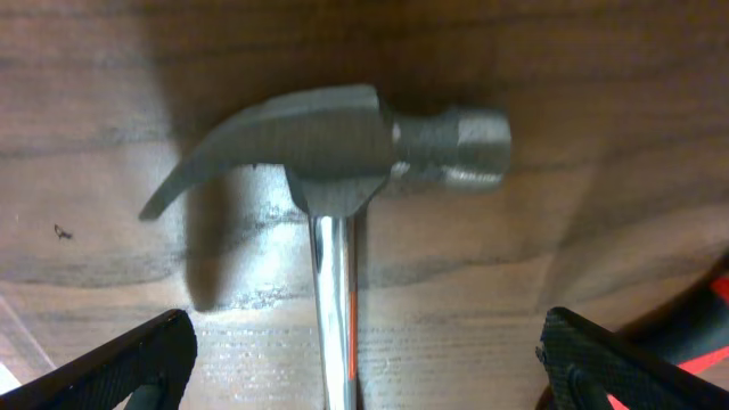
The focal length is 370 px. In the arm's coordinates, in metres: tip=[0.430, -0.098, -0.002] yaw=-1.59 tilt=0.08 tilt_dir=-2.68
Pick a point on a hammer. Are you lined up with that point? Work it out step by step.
Hammer: pixel (330, 132)
Spot straight below the gripper: (359, 321)
Offset right in the picture ~ -0.005 m
Offset up in the picture ~ 0.057 m
Picture right, in the arm's axes = (cos(yaw), sin(yaw)) = (cos(-1.59), sin(-1.59)) = (-0.019, -1.000)
Picture up, in the arm's axes = (-sin(yaw), cos(yaw)) = (1.000, -0.019)
Move = offset right * picture right + offset up * picture up = -0.005 * (-0.019, -1.000) + 0.057 * (1.000, -0.019) = (0.057, 0.004) m
Target = tip + move = (0.430, -0.098) + (0.057, 0.004) = (0.487, -0.094) m
Distance to move = sqrt(0.057**2 + 0.004**2) = 0.057 m
Lined up (within 0.02 m)? 0.057 >= 0.02, so no
